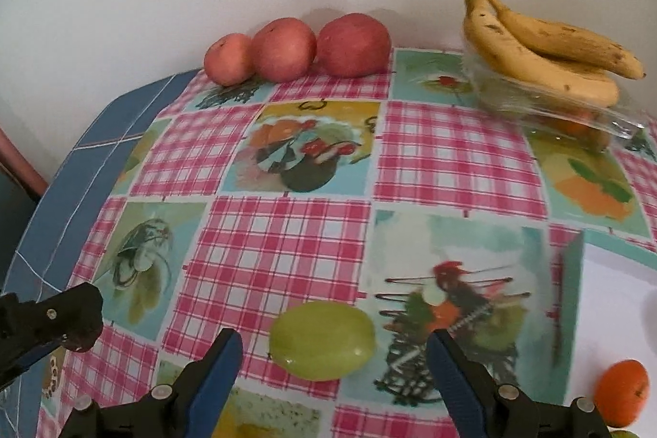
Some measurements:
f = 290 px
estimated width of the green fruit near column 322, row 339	5.0 cm
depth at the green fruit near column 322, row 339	12.7 cm
